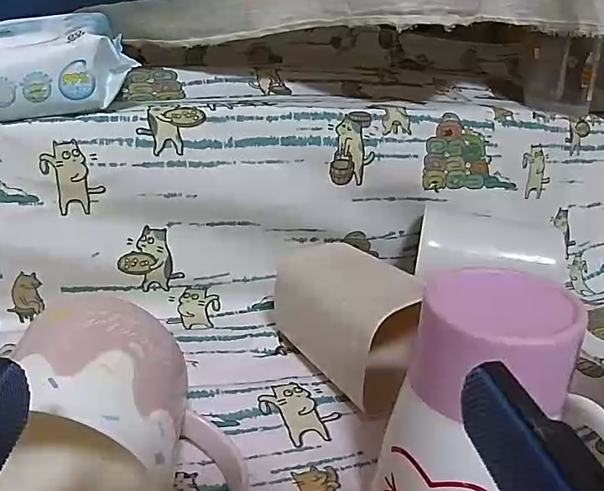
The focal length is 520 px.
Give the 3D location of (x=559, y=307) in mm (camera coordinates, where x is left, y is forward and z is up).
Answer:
(-94, 170, -23)

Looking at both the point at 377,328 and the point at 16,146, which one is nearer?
the point at 377,328

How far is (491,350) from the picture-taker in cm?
15.4

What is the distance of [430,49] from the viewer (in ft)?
1.802

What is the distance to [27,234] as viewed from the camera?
1.005 ft

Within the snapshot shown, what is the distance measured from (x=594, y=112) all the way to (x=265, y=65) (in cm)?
36.4

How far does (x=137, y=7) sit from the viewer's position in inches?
14.16

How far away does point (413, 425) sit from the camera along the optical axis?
0.182 metres

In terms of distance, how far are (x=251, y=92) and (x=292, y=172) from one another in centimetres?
9.8

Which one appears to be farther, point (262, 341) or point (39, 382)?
point (262, 341)

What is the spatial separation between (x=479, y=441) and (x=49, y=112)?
1.000ft

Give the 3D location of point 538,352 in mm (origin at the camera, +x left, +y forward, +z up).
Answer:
(-77, 152, -35)

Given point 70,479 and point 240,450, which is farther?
point 240,450

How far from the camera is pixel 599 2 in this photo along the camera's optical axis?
35.1 centimetres

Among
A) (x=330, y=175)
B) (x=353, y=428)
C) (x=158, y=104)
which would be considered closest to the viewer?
(x=353, y=428)

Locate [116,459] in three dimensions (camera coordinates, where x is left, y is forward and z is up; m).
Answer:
(0.059, 0.153, -0.072)

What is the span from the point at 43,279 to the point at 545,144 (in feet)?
1.453

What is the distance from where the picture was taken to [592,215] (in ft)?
1.639

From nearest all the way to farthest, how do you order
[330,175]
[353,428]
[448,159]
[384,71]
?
1. [353,428]
2. [330,175]
3. [448,159]
4. [384,71]

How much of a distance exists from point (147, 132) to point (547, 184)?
1.202ft

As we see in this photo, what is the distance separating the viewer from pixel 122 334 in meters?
0.198

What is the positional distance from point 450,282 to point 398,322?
10.2 cm

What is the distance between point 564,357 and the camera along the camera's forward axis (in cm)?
15.4
